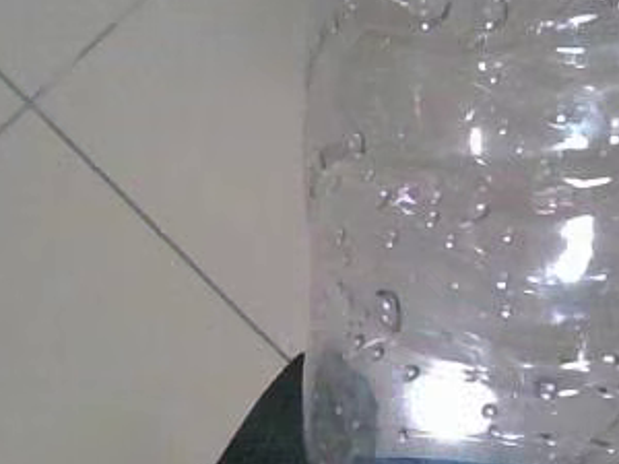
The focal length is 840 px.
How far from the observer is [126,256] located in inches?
27.33

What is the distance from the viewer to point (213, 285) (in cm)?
66.7

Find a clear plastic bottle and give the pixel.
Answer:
(568, 310)

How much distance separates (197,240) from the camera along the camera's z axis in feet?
2.244

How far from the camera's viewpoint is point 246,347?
2.097ft

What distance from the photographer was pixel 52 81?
2.544ft

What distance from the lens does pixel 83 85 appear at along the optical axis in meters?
0.765
